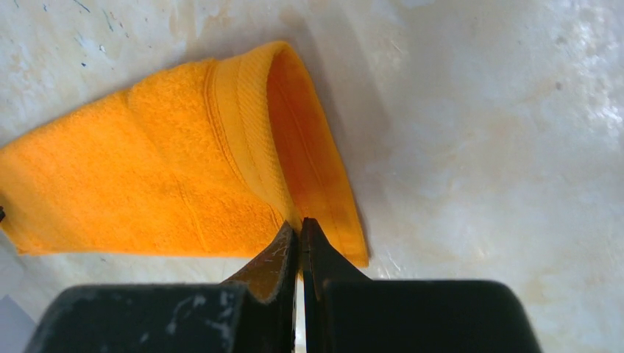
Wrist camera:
**Question:** Checking: how far is the spot at pixel [537, 165] from my camera right now? Round it.
**Answer:** It's about 12 centimeters away.

**Question:** Using depth, how far is the spot at pixel [423, 283] from the spot at pixel [537, 165]? Round it.
**Answer:** That's roughly 12 centimeters.

**Question:** Where along the depth axis is the spot at pixel [38, 156], counting from the camera? Round it.
**Answer:** Estimated at 27 centimeters.

**Question:** I want to know how far the spot at pixel [395, 187] is from the spot at pixel [93, 219]. Round it.
**Answer:** Just about 28 centimeters.

**Question:** Give the depth of the spot at pixel [395, 187] relative to the camera. Round it.
**Answer:** It's roughly 15 centimeters from the lens.

**Question:** Compared with the spot at pixel [390, 98], is the spot at pixel [222, 46] closer to the camera?
**Answer:** nope

